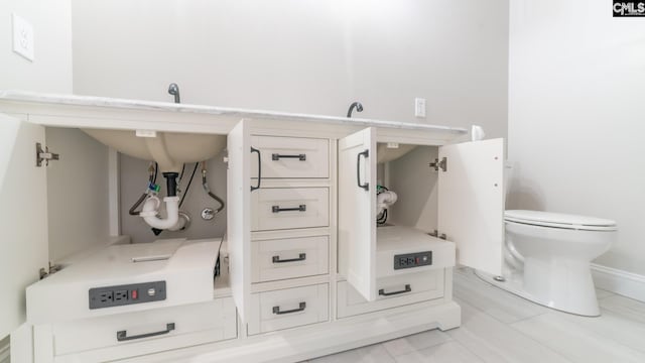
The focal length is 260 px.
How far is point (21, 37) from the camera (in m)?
0.840
